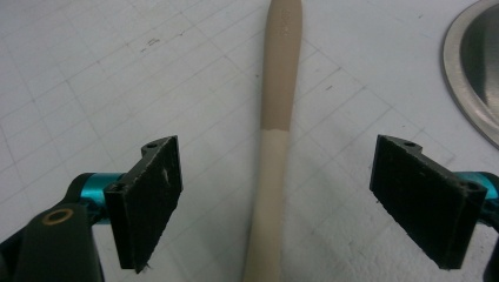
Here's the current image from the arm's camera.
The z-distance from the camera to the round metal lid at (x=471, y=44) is 6.1 inches.
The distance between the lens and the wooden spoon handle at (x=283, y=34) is 6.3 inches.
